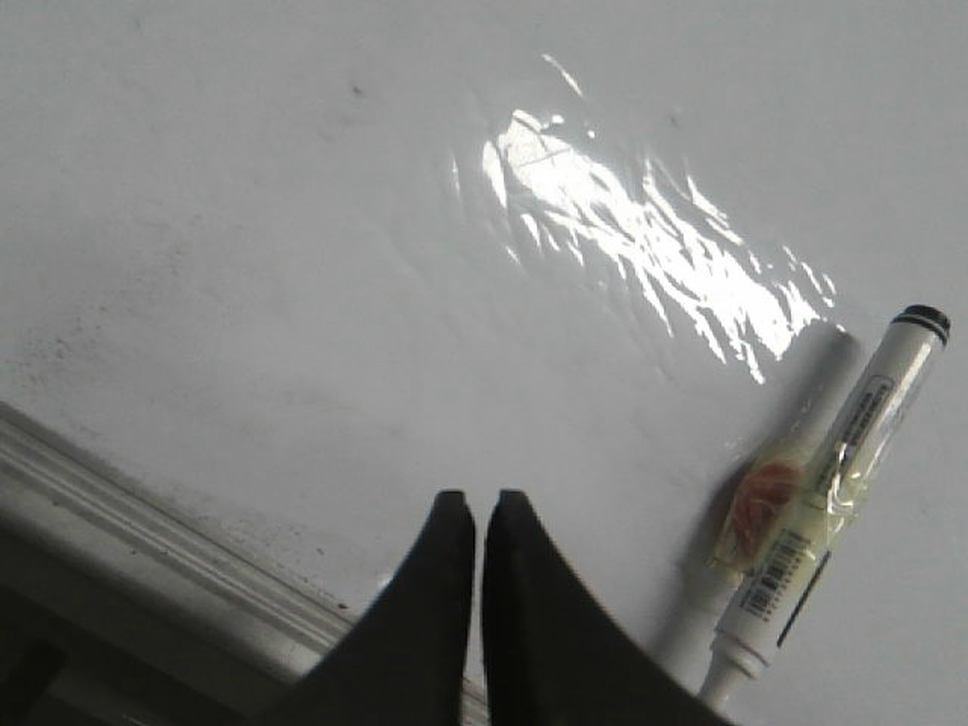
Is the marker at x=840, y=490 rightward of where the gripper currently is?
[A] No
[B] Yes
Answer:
[B] Yes
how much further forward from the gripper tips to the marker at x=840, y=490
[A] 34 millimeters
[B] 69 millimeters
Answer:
[B] 69 millimeters
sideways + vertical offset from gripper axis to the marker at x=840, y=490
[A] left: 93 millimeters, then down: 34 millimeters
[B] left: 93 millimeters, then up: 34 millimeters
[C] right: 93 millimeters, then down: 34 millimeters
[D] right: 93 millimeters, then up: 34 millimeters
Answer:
[C] right: 93 millimeters, then down: 34 millimeters
